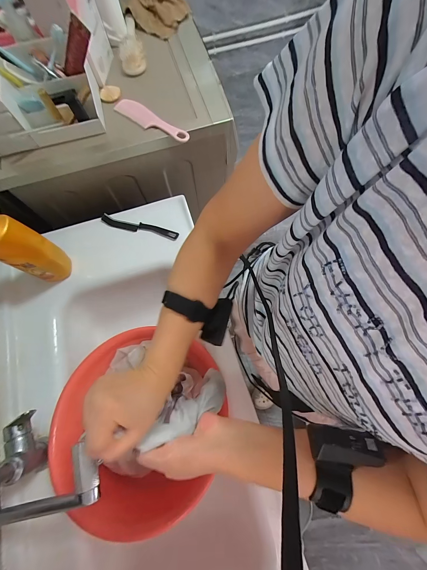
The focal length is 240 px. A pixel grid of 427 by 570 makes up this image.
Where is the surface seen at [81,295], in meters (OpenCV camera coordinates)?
(-0.323, 0.026, 0.597)

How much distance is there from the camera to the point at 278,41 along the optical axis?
4.848 feet

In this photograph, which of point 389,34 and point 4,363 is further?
point 4,363

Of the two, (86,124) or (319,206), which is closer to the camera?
(319,206)

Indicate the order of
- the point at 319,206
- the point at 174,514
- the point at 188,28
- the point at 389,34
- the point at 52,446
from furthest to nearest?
the point at 188,28 > the point at 52,446 > the point at 174,514 > the point at 319,206 > the point at 389,34

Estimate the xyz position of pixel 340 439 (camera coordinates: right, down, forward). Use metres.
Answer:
(0.128, 0.155, 0.245)

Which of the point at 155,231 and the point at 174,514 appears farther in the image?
the point at 155,231

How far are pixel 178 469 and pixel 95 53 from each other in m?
0.800

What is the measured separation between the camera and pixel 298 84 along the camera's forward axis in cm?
17.8

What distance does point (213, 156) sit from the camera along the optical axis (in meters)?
0.658

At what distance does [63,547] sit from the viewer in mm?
471

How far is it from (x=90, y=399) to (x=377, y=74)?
0.370 metres

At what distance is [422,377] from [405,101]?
0.562 ft

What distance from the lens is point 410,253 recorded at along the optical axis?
146mm

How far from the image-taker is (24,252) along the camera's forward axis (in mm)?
474

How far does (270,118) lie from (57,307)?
1.980 ft

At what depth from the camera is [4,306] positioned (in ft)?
1.799

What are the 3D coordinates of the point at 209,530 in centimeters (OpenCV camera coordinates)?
(-0.9, 53.4, 53.0)

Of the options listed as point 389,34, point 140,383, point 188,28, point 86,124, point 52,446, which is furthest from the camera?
point 188,28

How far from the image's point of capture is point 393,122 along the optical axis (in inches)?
5.22

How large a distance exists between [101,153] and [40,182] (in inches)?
6.23

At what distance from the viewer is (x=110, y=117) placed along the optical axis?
575mm

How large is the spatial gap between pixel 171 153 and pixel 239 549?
0.896 m
